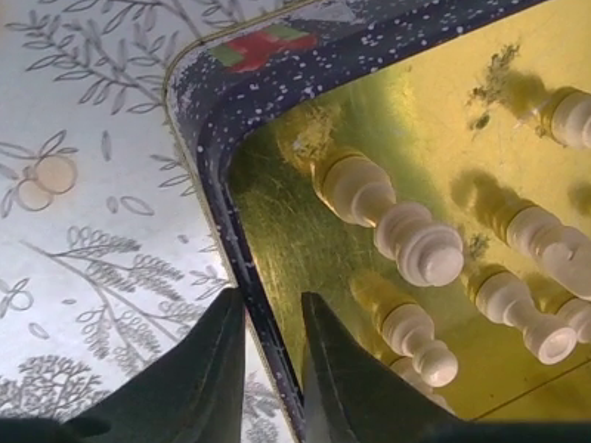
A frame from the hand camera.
The z-distance from the camera to the spot at (376, 312) is 7 inches.
The range from the camera to the spot at (217, 15) is 6 inches.
The distance between the camera and the spot at (151, 377) comes out to 4 inches.
The spot at (316, 250) appears at a camera distance of 7 inches.
The estimated depth of the spot at (260, 11) from the camera is 6 inches.
